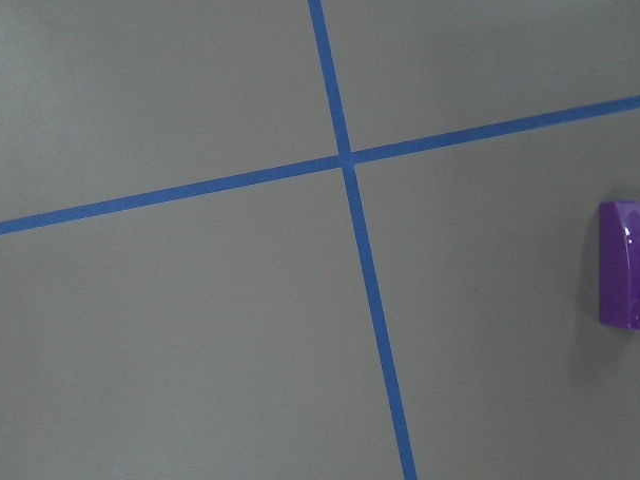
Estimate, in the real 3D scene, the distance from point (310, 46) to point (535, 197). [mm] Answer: 215
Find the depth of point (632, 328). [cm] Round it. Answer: 36
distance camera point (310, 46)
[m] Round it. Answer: 0.39
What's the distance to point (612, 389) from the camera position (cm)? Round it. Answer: 38
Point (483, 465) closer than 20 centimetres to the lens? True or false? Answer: false
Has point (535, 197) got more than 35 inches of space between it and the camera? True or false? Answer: false
